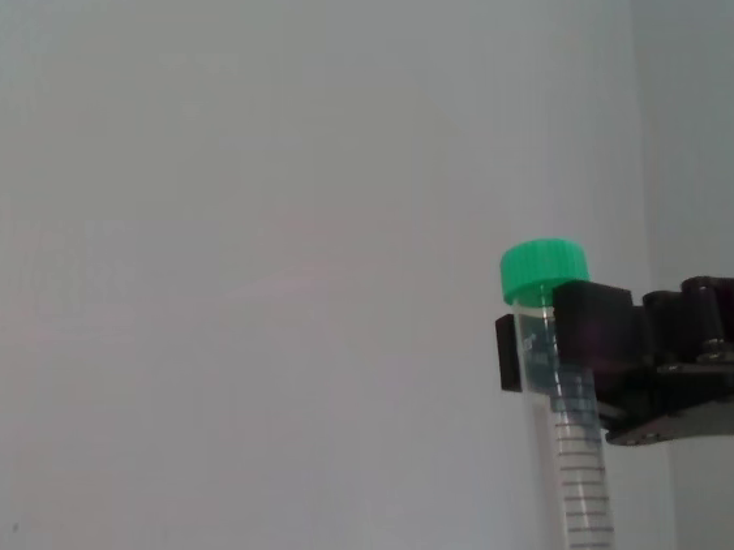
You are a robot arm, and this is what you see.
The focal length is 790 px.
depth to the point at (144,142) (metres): 0.471
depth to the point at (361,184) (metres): 0.568
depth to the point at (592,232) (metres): 0.718
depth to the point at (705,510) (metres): 0.702
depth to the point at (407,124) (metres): 0.603
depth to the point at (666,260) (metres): 0.735
